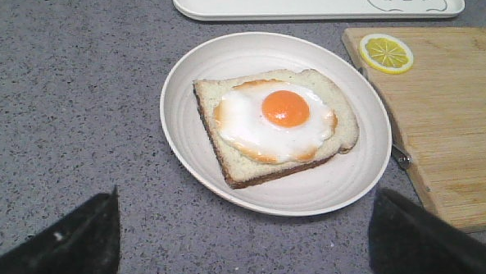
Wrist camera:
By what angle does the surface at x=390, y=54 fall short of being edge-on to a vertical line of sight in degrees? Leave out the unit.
86

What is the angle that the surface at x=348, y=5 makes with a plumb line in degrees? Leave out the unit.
90

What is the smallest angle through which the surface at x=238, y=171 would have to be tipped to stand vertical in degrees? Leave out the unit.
88

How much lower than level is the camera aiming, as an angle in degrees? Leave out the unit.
52

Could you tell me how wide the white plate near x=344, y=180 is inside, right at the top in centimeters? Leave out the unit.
18.7

